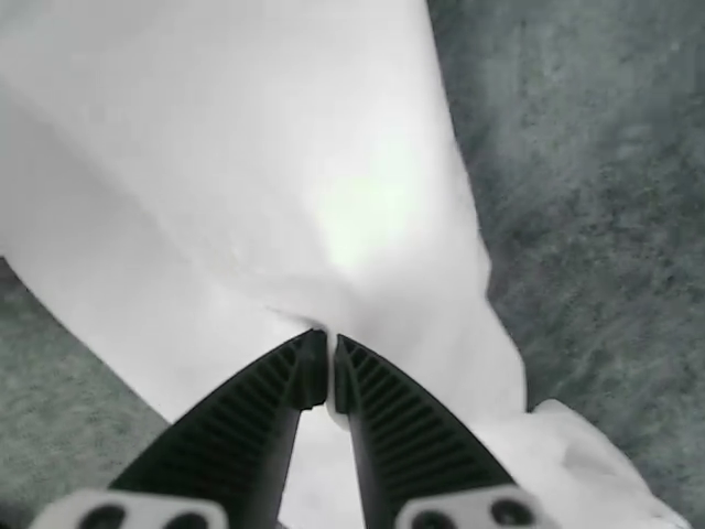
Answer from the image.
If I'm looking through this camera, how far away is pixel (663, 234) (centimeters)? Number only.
15.3
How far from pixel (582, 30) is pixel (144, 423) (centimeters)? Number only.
20.3
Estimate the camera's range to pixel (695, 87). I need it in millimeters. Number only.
132
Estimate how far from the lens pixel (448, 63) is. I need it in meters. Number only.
0.131
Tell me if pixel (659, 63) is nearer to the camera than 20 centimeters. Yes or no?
yes
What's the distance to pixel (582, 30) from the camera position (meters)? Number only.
0.126
